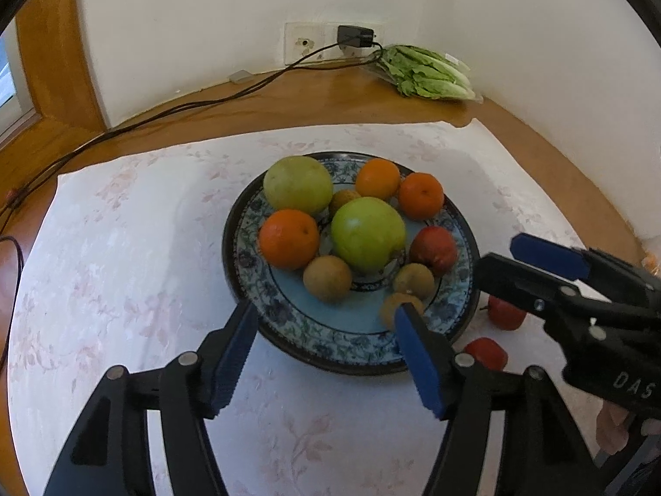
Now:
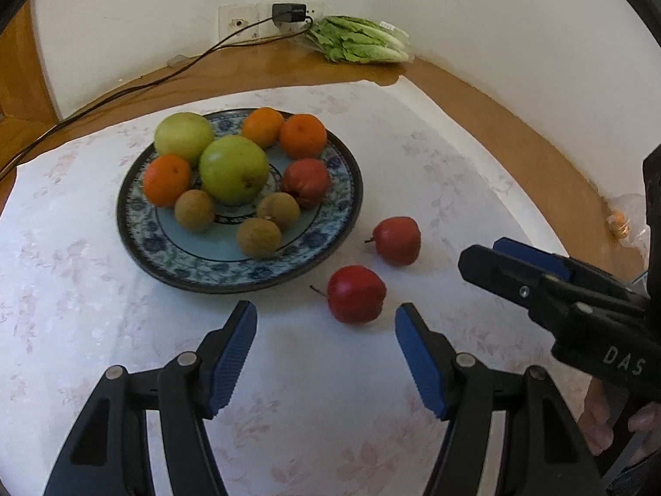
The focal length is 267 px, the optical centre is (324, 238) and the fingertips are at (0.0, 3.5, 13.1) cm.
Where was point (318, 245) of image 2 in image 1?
[450, 318]
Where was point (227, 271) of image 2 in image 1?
[369, 345]
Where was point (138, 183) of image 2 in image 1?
[242, 232]
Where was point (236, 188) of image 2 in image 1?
[381, 259]
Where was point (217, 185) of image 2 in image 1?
[363, 257]
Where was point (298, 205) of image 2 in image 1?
[433, 278]
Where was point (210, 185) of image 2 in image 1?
[351, 255]
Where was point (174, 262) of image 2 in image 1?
[309, 336]
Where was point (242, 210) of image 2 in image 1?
[372, 276]
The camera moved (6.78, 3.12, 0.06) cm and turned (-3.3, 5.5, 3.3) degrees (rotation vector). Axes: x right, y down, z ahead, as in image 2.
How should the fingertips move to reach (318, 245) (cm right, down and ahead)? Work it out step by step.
Same point in image 1: (450, 318)
Lens distortion: too large to triangulate
Estimated depth ≈ 15.2 cm
Right of the camera = (x - centre x) · depth / focal length = (318 - 324) · 15.2 / 267 = -0.3 cm
Down from the camera = (y - centre y) · depth / focal length = (245 - 238) · 15.2 / 267 = 0.4 cm
Offset = (right, down, depth) - fingertips = (-0.3, 0.4, 15.2) - (0.0, 3.5, 13.1) = (-0.3, -3.1, 2.1) cm
Between the fingers? no
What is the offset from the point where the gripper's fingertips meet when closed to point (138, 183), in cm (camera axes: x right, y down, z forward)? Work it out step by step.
Same point in image 1: (242, 232)
Lens distortion: too large to triangulate
Estimated depth ≈ 15.8 cm
Right of the camera ≈ -13.7 cm
Down from the camera ≈ -4.1 cm
Offset = (right, down, depth) - fingertips = (-13.7, -4.1, 15.8) - (0.0, 3.5, 13.1) = (-13.7, -7.6, 2.7) cm
Between the fingers? no
